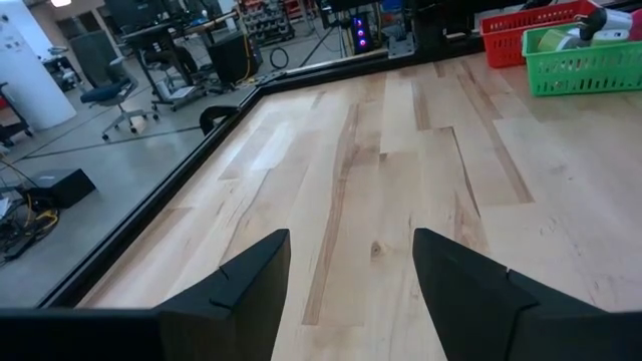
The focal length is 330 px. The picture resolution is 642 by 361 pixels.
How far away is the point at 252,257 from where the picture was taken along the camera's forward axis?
0.081 m

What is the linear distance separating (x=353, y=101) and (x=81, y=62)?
12.964 feet

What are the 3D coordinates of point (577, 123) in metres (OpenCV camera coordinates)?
(0.261, -0.062, 0.331)

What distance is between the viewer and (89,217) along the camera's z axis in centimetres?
238.1

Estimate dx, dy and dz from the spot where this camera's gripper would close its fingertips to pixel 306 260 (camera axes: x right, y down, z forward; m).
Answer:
(-0.024, 0.043, 0.154)

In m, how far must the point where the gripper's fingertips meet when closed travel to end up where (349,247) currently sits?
0.157

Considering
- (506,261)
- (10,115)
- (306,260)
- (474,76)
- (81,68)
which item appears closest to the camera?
(506,261)

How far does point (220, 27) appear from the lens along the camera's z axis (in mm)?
4487

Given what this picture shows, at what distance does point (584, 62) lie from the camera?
0.354 m

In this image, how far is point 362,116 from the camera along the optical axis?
0.487 meters

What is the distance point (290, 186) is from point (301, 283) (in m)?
0.154

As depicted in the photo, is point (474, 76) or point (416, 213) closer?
point (416, 213)

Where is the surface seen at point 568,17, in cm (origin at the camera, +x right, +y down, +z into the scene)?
(37.8, -25.7, 49.7)

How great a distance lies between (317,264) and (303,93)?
470 millimetres

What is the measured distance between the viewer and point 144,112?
3.946m

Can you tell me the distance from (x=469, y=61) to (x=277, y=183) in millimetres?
413

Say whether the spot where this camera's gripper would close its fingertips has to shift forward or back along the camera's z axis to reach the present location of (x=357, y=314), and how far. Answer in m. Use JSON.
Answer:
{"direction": "forward", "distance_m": 0.102}

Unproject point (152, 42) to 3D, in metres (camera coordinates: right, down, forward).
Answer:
(-1.973, -1.630, 3.718)

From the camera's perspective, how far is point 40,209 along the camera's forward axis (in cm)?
265.6

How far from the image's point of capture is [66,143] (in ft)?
13.874

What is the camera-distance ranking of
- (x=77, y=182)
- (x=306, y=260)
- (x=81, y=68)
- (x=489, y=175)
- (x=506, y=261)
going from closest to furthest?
(x=506, y=261)
(x=306, y=260)
(x=489, y=175)
(x=77, y=182)
(x=81, y=68)

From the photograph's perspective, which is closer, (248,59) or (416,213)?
(416,213)

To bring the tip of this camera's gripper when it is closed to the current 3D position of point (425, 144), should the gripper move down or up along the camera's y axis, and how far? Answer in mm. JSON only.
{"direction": "up", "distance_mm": 64}

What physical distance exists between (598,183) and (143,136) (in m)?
4.074

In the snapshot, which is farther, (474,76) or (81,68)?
(81,68)

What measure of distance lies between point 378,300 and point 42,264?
258.5cm

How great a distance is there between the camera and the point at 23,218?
257.4 centimetres
